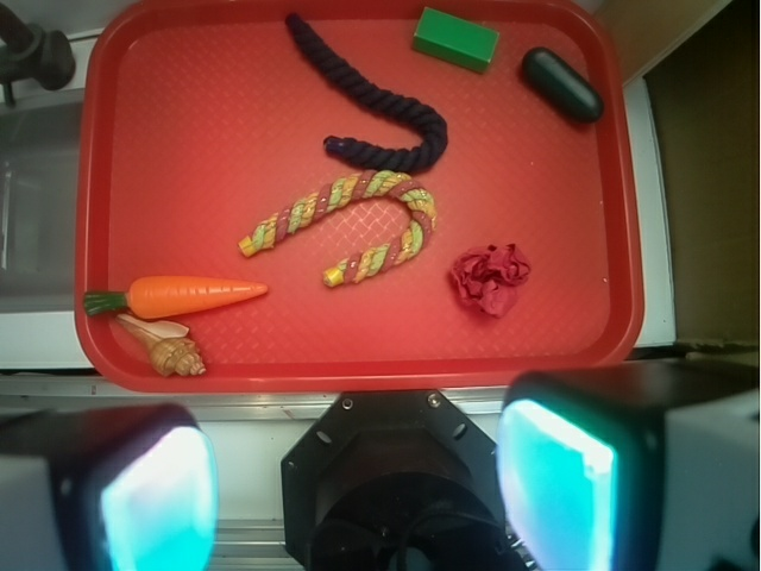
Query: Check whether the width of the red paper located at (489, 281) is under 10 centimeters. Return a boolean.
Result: True
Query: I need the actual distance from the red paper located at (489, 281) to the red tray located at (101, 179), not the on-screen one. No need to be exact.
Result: They're about 31 centimeters apart.
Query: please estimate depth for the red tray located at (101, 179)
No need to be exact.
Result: Approximately 30 centimeters.
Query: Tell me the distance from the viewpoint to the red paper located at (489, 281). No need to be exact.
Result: About 30 centimeters.
